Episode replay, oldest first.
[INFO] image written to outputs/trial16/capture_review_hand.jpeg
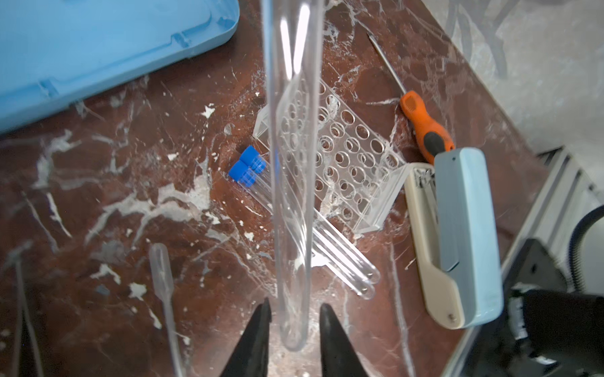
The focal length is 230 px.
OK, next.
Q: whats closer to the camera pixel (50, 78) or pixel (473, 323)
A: Pixel (50, 78).
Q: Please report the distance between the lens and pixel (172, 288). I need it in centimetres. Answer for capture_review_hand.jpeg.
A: 16 centimetres.
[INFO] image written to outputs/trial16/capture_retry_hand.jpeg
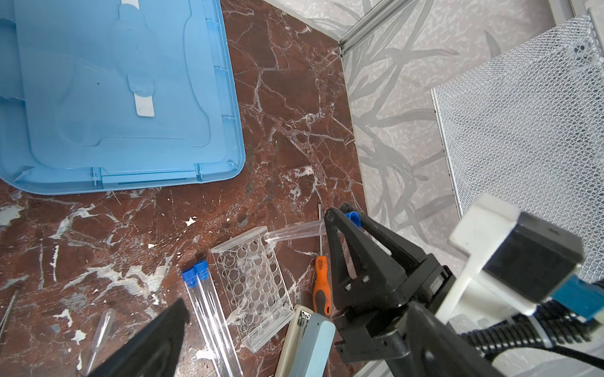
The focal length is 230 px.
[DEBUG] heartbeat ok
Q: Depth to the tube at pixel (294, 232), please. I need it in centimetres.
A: 40 centimetres.
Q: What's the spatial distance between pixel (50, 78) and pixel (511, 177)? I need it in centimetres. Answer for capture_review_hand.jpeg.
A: 52 centimetres.
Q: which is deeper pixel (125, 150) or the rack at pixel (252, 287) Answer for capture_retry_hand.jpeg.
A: The rack at pixel (252, 287).
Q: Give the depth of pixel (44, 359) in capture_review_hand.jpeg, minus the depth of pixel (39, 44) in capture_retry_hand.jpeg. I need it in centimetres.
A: -10 centimetres.
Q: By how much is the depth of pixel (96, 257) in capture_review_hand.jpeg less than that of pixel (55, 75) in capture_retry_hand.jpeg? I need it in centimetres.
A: 8 centimetres.
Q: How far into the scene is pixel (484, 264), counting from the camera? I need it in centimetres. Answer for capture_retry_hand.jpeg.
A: 12 centimetres.
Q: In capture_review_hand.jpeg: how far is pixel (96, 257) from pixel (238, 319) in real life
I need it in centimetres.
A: 11 centimetres.
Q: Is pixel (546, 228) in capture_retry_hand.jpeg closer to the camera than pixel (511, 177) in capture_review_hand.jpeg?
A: Yes.
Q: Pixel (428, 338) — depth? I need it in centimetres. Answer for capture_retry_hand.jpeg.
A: 8 centimetres.
